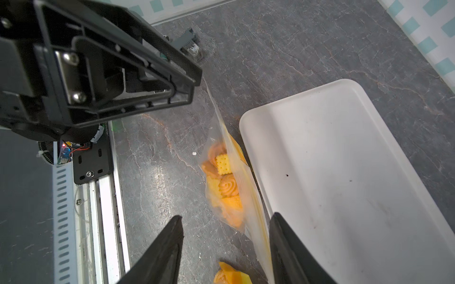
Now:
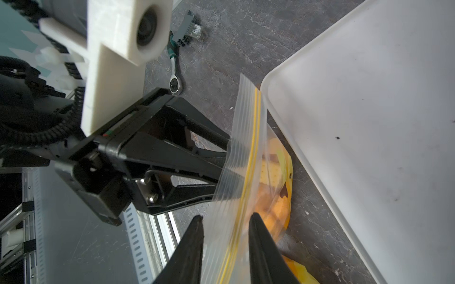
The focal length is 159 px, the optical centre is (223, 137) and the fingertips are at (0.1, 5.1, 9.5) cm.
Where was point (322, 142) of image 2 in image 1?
[276, 176]
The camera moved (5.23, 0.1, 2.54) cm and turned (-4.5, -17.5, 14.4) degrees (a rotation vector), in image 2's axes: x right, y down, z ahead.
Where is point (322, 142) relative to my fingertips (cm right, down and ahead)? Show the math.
Match in image 1: (276, 176)
Lens distortion: small
With the camera's turn undone = (276, 176) rotated by (4.5, 17.5, -14.4) degrees = (345, 145)
Disparity in x = 345 - 322 = 23 px
Pixels from centre = 345 - 223 = 122 px
Depth = (focal length * move right - pixels from centre * move ahead) / disparity = (159 * 5.23 - 122 * 2.54) / 23 = (831.57 - 309.88) / 23 = 521.69 / 23 = 22.7 cm
Right of the camera = (x - centre x) * depth / focal length = (322 - 223) * 22.7 / 159 = 14.1 cm
Down from the camera = (y - centre y) * depth / focal length = (142 - 137) * 22.7 / 159 = 0.7 cm
Offset = (right, down, depth) - fingertips = (14.1, 0.7, 22.7) - (0.1, 5.1, 9.5) = (14.0, -4.4, 13.2) cm
Between the fingers? no
